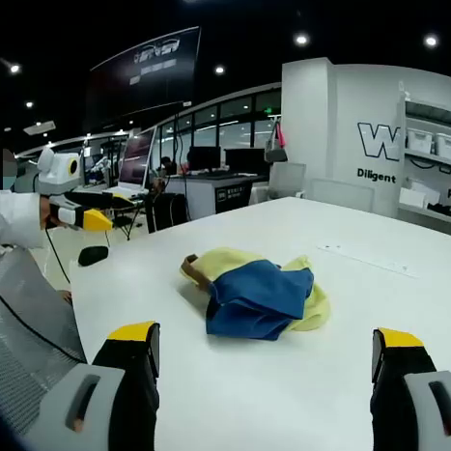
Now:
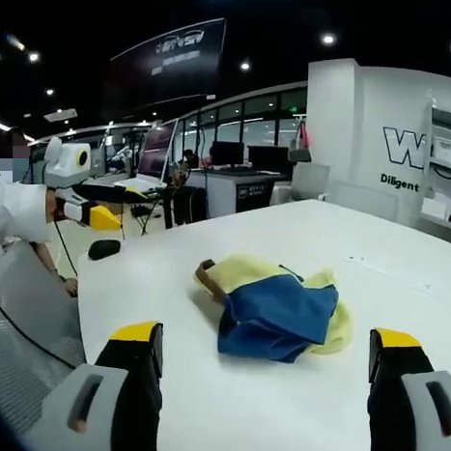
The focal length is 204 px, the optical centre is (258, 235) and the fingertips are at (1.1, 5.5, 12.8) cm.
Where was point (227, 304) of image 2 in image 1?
[213, 291]
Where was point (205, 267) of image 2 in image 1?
[190, 261]
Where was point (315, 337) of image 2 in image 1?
[293, 312]
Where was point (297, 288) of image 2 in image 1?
[274, 270]
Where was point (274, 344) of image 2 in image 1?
[257, 321]
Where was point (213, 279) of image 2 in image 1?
[198, 270]
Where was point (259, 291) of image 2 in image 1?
[239, 275]
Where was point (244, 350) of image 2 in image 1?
[230, 329]
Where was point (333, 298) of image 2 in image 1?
[308, 279]
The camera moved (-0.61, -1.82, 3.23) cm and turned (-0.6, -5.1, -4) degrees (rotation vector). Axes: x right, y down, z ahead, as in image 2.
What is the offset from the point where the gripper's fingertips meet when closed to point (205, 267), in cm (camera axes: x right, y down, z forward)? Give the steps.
Same point in image 1: (190, 261)
Lens distortion: small
Corrected for the turn = (190, 261) rotated by (0.6, 5.1, 4) degrees = (208, 254)
Disparity in y = 254 - 267 = -13 px
Pixels from centre = 254 - 235 = 19 px
Depth = (focal length * move down - pixels from centre * move ahead) / disparity = (204 * (-1.82) - 19 * 3.23) / (-13) = (-371.28 - 61.37) / (-13) = -432.65 / (-13) = 33.3 cm
Right of the camera ~ -8.9 cm
Down from the camera ~ 5.4 cm
Offset = (right, down, depth) - fingertips = (-8.9, 5.4, 33.3) - (1.1, 5.5, 12.8) = (-10.0, -0.1, 20.5) cm
Would the fingertips close on that exact spot? no
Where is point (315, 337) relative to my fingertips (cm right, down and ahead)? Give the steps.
Same point in image 1: (293, 312)
Lens distortion: too large to triangulate
Estimated depth ~ 20.8 cm
Right of the camera ~ 6.6 cm
Down from the camera ~ 11.7 cm
Offset = (right, down, depth) - fingertips = (6.6, 11.7, 20.8) - (1.1, 5.5, 12.8) = (5.5, 6.2, 8.0) cm
Would the fingertips close on that exact spot? no
